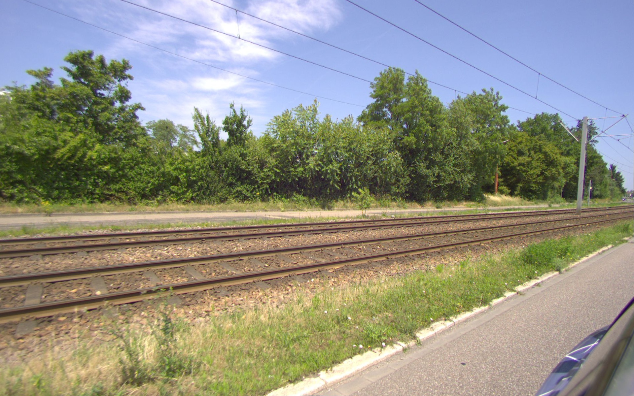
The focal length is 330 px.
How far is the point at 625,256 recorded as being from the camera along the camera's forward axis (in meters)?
8.42

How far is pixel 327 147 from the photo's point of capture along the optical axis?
21520 mm

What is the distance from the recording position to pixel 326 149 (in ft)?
69.2

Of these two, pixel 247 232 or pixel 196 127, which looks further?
pixel 196 127

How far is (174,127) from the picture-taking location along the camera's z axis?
7625 centimetres

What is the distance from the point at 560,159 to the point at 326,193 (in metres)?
48.3

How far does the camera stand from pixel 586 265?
7.30 m

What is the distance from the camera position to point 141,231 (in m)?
9.43

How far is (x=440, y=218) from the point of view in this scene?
17.5m

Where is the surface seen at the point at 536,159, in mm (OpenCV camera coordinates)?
(36326, -5440, 53279)

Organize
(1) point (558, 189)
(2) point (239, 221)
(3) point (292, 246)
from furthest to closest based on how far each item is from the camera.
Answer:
(1) point (558, 189), (2) point (239, 221), (3) point (292, 246)

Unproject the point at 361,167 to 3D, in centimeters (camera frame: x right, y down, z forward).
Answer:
(356, -188, 2387)

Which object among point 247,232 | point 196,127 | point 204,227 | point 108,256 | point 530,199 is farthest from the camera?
point 530,199

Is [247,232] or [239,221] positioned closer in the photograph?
[247,232]

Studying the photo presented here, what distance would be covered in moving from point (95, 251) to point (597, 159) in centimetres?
8484

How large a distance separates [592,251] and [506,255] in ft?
10.7

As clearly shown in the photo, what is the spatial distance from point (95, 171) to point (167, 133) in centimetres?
6639

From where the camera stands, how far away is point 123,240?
8.21 meters

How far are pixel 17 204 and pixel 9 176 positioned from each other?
1.16 metres

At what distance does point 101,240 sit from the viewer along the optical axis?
26.5 ft

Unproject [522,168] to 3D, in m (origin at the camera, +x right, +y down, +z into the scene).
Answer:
(33.58, -3.94, 52.60)

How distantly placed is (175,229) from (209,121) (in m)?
10.5

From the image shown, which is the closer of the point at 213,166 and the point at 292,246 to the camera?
the point at 292,246
